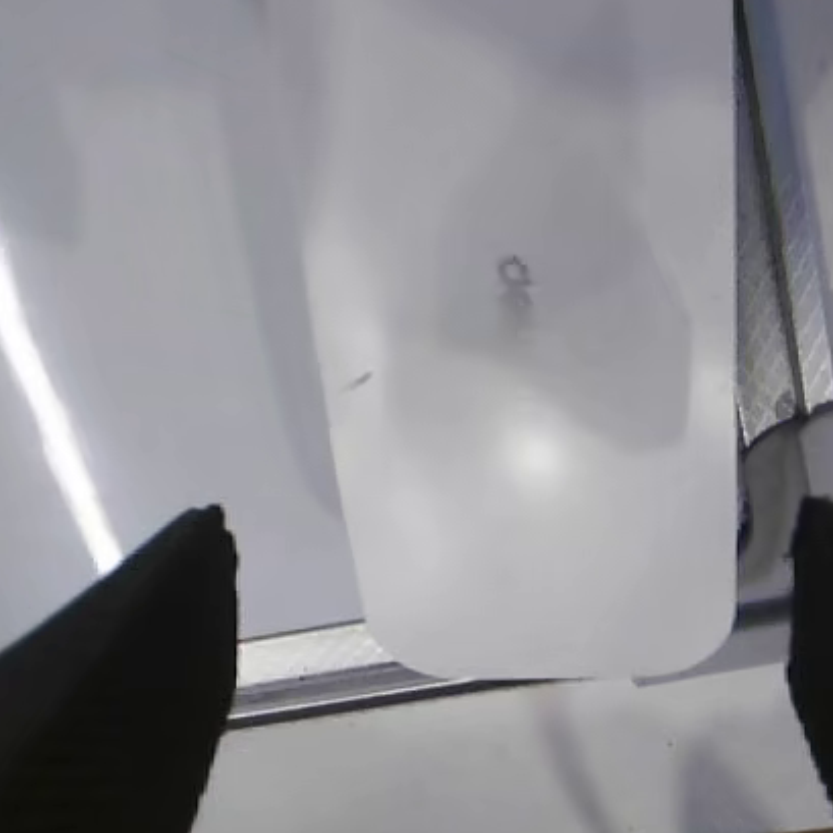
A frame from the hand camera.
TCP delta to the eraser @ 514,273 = right 1 millimetre / up 27 millimetres / forward 30 millimetres
